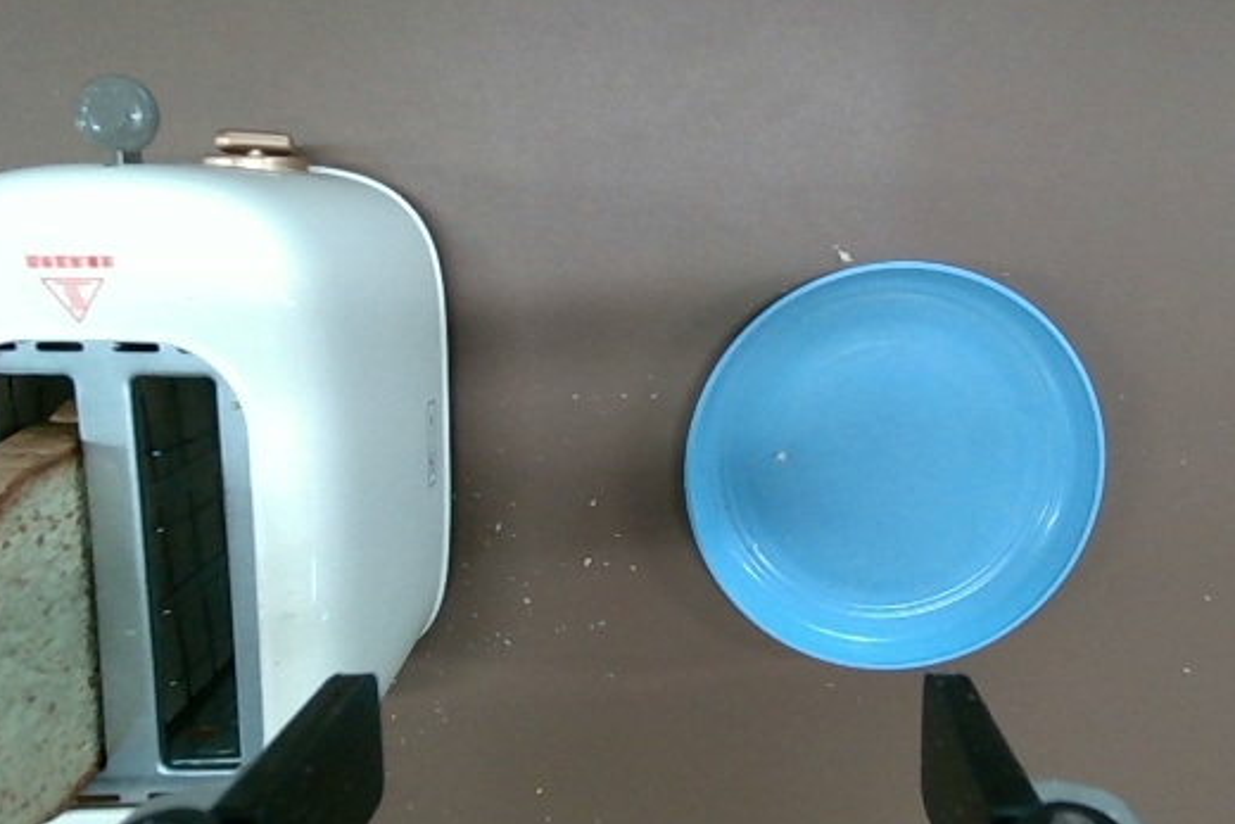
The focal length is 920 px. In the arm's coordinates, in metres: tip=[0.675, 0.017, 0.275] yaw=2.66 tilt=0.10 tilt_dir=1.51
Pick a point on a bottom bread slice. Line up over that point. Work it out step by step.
Bottom bread slice: at (22, 661)
Where the gripper would land: (667, 369)
Offset right in the picture ≈ -0.180 m
Offset up in the picture ≈ -0.036 m
Picture right, in the arm's axes = (cos(yaw), sin(yaw)) = (cos(2.66), sin(2.66)) = (-0.886, 0.463)
Picture up, in the arm's axes = (-sin(yaw), cos(yaw)) = (-0.463, -0.886)
Move = offset right · picture right + offset up · picture up = -0.180 · (-0.886, 0.463) + (-0.036) · (-0.463, -0.886) = (0.176, -0.051) m
New position = tip + move = (0.675, 0.017) + (0.176, -0.051) = (0.851, -0.034) m
Distance to move = √(0.176² + (-0.051)²) = 0.183 m
Lined up before the move (within 0.02 m)? 0.183 ≥ 0.02, so no
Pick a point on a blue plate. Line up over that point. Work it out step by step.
Blue plate: at (898, 452)
Where the gripper would land: (667, 369)
Offset right in the picture ≈ 0.111 m
Offset up in the picture ≈ -0.044 m
Picture right, in the arm's axes = (cos(yaw), sin(yaw)) = (cos(2.66), sin(2.66)) = (-0.886, 0.463)
Picture up, in the arm's axes = (-sin(yaw), cos(yaw)) = (-0.463, -0.886)
Move = offset right · picture right + offset up · picture up = 0.111 · (-0.886, 0.463) + (-0.044) · (-0.463, -0.886) = (-0.078, 0.090) m
New position = tip + move = (0.675, 0.017) + (-0.078, 0.090) = (0.597, 0.107) m
Distance to move = √((-0.078)² + 0.090²) = 0.119 m
Lined up before the move (within 0.02 m)? 0.119 ≥ 0.02, so no
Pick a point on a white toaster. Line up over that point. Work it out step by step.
White toaster: at (238, 309)
Where the gripper would land: (667, 369)
Offset right in the picture ≈ -0.123 m
Offset up in the picture ≈ 0.056 m
Picture right, in the arm's axes = (cos(yaw), sin(yaw)) = (cos(2.66), sin(2.66)) = (-0.886, 0.463)
Picture up, in the arm's axes = (-sin(yaw), cos(yaw)) = (-0.463, -0.886)
Move = offset right · picture right + offset up · picture up = -0.123 · (-0.886, 0.463) + 0.056 · (-0.463, -0.886) = (0.083, -0.107) m
New position = tip + move = (0.675, 0.017) + (0.083, -0.107) = (0.758, -0.090) m
Distance to move = √(0.083² + (-0.107)²) = 0.135 m
Lined up before the move (within 0.02 m)? 0.135 ≥ 0.02, so no
